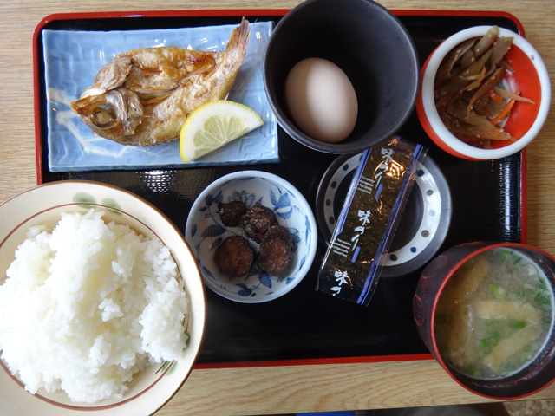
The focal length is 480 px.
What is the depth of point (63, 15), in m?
0.364
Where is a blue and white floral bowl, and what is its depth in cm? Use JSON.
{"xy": [216, 233], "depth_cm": 37.1}
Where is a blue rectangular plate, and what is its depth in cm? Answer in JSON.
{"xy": [106, 46], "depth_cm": 36.2}
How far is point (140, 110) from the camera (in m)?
0.351
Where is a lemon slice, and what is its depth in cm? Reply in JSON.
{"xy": [215, 127], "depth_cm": 34.4}
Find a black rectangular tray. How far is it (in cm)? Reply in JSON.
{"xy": [304, 169], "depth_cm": 37.4}
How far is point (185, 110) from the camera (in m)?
0.357
